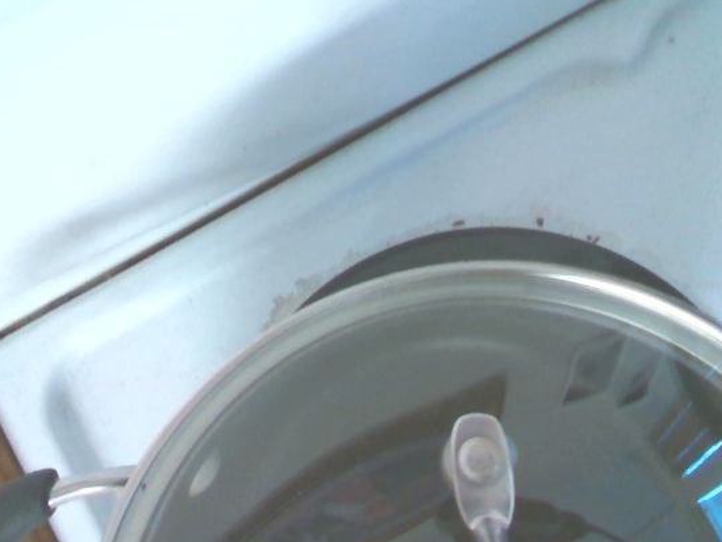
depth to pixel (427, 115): 11.7 inches.
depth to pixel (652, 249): 11.8 inches.
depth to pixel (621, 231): 11.8 inches.
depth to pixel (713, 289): 11.7 inches.
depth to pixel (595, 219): 11.8 inches.
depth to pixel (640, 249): 11.8 inches.
